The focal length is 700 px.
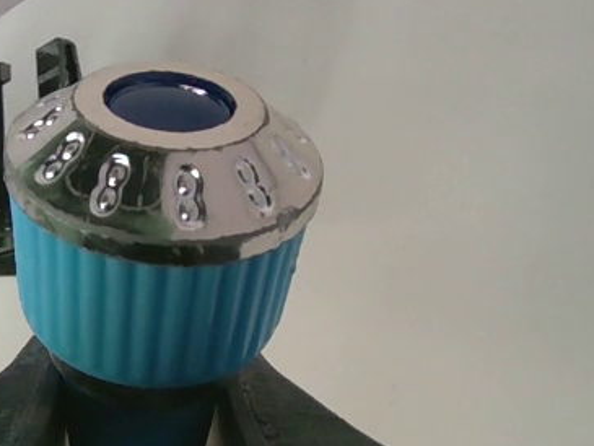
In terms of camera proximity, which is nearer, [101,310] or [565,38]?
[101,310]

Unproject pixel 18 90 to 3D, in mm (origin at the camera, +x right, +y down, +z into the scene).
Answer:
(-265, -128, 637)

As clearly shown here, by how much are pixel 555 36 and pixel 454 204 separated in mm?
118

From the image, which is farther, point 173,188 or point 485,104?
point 485,104

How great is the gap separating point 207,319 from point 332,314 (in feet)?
1.108

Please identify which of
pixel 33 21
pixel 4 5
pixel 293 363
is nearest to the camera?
pixel 4 5

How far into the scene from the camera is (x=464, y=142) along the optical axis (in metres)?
0.437

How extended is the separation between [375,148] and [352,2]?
128 millimetres

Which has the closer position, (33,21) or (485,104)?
(485,104)

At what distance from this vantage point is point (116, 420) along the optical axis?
9.5 cm

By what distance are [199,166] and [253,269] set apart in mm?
13

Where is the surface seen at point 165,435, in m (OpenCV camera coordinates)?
(-0.019, 0.030, 0.097)

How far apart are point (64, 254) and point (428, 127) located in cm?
39.4

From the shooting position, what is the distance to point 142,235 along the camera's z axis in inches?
2.77

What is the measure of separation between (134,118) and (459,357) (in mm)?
327

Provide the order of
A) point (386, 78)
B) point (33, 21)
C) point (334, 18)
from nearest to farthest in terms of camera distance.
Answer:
point (386, 78) < point (334, 18) < point (33, 21)

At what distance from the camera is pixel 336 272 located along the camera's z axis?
0.428 meters

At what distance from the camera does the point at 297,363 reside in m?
0.410

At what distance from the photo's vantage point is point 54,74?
0.326 meters

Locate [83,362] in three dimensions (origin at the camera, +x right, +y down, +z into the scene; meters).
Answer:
(-0.027, 0.018, 0.086)

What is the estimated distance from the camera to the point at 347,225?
1.442 feet

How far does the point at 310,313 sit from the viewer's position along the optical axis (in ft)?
1.383

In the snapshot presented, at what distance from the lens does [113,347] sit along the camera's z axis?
0.082 metres
